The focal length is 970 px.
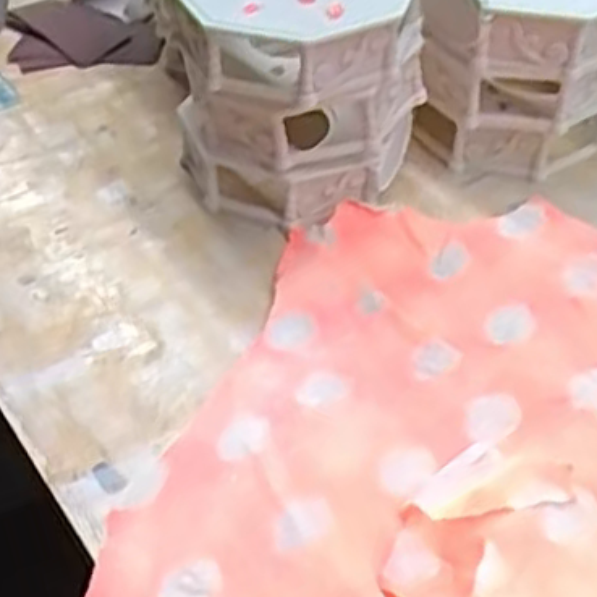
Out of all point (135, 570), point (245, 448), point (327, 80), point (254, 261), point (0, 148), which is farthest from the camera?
point (0, 148)

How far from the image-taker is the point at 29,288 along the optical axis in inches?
18.64

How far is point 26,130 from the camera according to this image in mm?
575

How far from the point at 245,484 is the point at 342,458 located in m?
0.041

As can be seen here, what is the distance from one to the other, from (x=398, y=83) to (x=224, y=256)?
123 millimetres

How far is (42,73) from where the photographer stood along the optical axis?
2.008 feet

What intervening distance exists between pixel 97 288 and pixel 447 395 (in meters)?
0.177

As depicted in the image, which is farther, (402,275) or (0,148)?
(0,148)

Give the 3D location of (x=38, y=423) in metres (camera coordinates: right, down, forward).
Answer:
(-0.113, 0.054, 0.416)

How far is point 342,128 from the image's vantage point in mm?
504

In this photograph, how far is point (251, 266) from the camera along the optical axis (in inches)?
18.95

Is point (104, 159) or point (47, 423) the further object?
point (104, 159)

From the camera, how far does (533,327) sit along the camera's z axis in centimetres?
45.3

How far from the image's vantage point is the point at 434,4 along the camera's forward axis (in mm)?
488

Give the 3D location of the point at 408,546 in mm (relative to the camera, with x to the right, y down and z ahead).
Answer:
(40, 91, 360)

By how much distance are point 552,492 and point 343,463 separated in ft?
0.271

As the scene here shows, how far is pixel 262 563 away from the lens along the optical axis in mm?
366

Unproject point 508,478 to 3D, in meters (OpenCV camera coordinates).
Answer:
(0.084, 0.071, 0.393)

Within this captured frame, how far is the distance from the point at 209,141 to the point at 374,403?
174 mm

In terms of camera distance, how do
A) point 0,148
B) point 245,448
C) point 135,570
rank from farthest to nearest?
point 0,148, point 245,448, point 135,570

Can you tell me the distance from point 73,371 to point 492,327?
0.636 ft

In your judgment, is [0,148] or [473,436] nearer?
[473,436]

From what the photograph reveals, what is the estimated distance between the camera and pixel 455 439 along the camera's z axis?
15.85 inches
